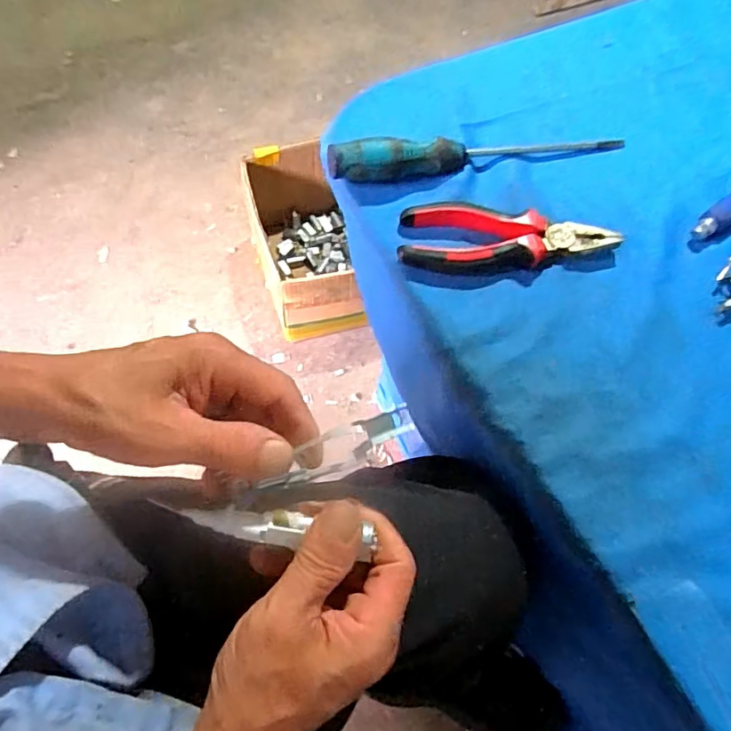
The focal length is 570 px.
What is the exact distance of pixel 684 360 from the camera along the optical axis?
1.280 feet

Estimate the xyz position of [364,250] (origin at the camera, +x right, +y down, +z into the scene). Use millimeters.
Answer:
(-1, -88, 433)

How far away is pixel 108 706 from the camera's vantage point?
11.62 inches

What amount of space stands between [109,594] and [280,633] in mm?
133

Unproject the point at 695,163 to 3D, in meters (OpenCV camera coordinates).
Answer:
(0.277, -0.170, 0.474)

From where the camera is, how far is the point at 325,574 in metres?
0.270

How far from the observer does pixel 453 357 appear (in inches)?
14.97

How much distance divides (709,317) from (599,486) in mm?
162

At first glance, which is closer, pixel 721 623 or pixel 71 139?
pixel 721 623

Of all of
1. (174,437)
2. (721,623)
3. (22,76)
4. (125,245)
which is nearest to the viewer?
(174,437)

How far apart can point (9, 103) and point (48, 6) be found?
1.165 ft

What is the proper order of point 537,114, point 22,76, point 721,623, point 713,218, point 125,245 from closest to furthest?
1. point 721,623
2. point 713,218
3. point 537,114
4. point 125,245
5. point 22,76

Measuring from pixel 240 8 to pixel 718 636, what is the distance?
1.703 m

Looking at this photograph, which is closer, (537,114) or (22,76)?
(537,114)

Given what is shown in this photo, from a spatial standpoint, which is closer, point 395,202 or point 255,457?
point 255,457

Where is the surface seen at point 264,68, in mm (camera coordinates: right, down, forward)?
(-255, -752, 1432)

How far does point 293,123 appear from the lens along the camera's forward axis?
133.5cm

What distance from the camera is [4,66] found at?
54.76 inches

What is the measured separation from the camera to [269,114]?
134.7cm

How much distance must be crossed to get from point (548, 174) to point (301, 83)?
1.137m

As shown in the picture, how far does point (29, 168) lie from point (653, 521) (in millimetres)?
1391

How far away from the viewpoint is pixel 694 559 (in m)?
0.328

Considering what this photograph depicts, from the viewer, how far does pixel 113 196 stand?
1.233m
